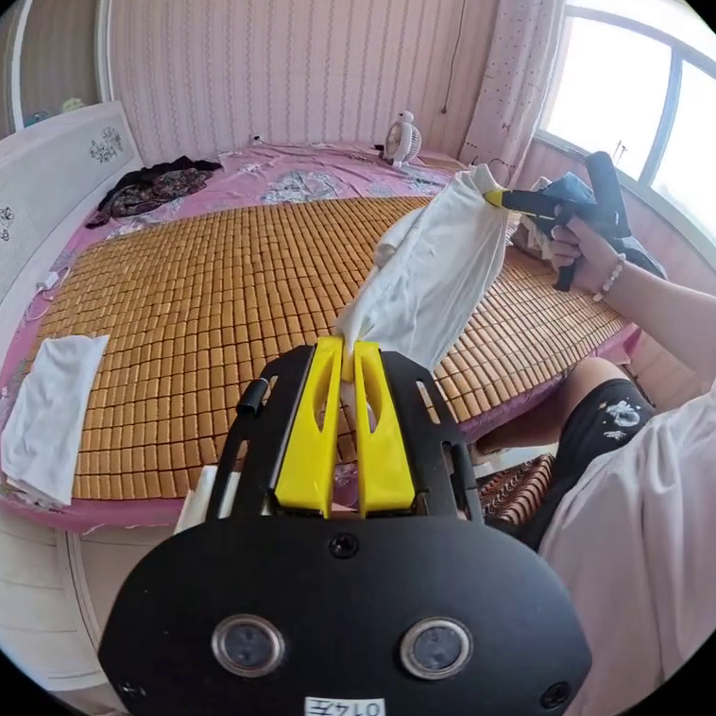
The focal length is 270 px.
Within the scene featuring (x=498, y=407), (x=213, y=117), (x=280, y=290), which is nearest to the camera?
(x=498, y=407)

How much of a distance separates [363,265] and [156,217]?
33.35 inches

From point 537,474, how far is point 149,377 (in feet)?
2.35

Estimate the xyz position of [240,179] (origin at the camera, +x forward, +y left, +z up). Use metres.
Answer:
(1.002, 0.556, 0.834)

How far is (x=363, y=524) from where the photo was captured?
0.175 feet

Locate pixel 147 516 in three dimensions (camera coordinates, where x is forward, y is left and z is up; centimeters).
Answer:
(31.3, 34.4, -27.1)

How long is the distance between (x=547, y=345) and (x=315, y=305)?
0.55 meters

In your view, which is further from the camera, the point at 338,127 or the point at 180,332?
the point at 338,127

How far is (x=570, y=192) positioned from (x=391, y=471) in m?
1.10

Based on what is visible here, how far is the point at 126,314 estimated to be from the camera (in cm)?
47.4

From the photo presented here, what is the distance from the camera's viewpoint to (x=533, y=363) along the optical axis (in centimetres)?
51.5

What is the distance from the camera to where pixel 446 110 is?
156.7cm

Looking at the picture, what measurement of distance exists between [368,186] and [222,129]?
1.25 metres

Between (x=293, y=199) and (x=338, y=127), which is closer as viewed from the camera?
(x=293, y=199)

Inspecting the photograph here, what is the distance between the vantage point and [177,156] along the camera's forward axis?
122.7 centimetres

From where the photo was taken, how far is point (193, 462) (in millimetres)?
334

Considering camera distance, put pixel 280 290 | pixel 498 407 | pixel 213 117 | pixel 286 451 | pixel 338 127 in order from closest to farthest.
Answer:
pixel 286 451 < pixel 498 407 < pixel 280 290 < pixel 213 117 < pixel 338 127

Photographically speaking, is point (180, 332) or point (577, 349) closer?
point (180, 332)

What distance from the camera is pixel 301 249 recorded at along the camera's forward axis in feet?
2.18

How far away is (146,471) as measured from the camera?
30.9cm

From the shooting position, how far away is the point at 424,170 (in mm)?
1292

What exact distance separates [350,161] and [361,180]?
34.0 centimetres

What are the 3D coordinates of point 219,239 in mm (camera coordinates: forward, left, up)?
(667, 406, 341)
